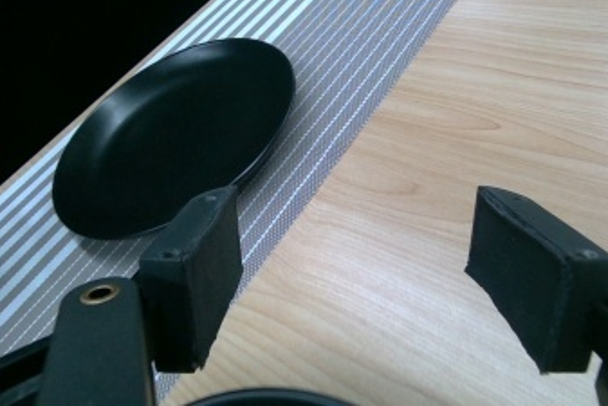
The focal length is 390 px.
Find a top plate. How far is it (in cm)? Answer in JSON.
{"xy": [174, 139], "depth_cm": 33.3}
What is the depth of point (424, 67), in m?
0.296
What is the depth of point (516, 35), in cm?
28.7
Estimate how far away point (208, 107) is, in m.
0.342
